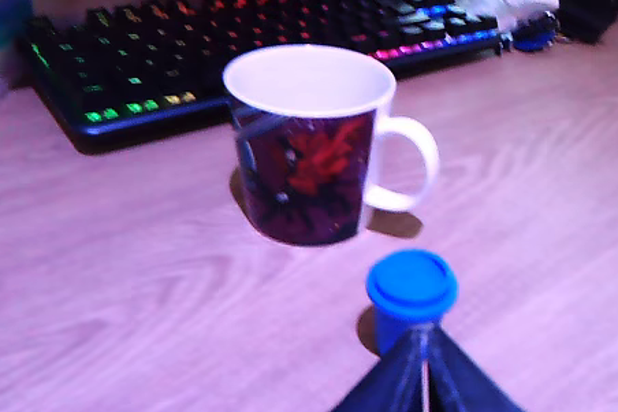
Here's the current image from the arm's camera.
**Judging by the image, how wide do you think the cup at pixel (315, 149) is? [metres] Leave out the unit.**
0.093

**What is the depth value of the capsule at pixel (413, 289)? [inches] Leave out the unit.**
9.5

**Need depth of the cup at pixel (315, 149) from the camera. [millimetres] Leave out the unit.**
281

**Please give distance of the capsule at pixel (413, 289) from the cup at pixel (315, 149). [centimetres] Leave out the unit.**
8.4

